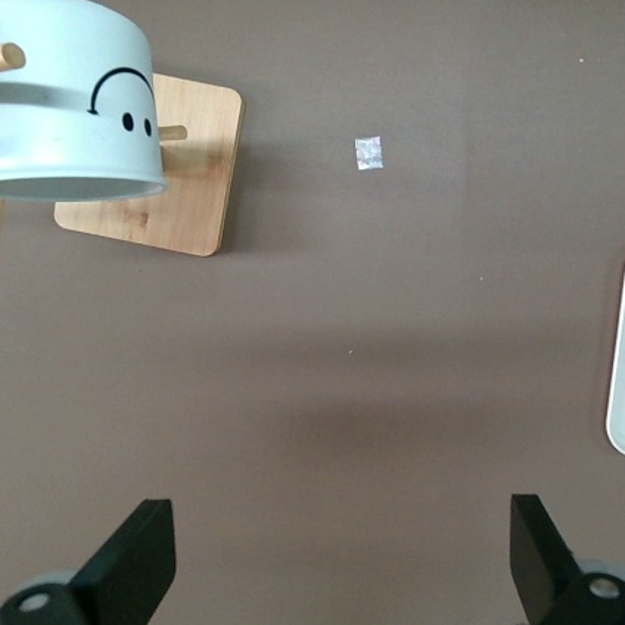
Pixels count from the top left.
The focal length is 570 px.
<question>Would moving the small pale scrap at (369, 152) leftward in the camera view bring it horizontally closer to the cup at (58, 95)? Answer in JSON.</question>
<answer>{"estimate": "yes"}</answer>
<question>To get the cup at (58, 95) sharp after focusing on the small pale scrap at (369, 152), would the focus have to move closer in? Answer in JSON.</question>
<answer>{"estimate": "yes"}</answer>
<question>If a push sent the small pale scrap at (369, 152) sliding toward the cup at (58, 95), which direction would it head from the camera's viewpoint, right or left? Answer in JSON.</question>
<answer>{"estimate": "left"}</answer>
